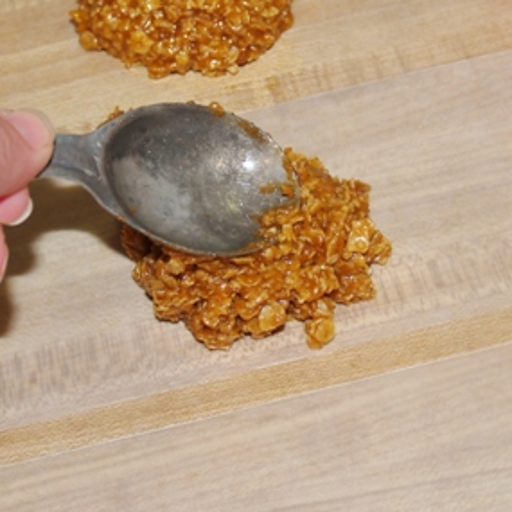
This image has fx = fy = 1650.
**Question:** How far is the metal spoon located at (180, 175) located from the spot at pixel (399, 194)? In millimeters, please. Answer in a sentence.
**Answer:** The metal spoon located at (180, 175) and the spot at pixel (399, 194) are 64 millimeters apart.

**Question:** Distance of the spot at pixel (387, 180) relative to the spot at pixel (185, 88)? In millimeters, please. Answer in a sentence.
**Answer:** The straight-line distance between the spot at pixel (185, 88) and the spot at pixel (387, 180) is 65 millimeters.

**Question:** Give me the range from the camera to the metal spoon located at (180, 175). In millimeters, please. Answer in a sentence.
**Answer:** The metal spoon located at (180, 175) appears at a camera distance of 422 millimeters.

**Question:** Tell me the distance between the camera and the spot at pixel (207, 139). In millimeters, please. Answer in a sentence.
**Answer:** The photo places the spot at pixel (207, 139) at a depth of 428 millimeters.

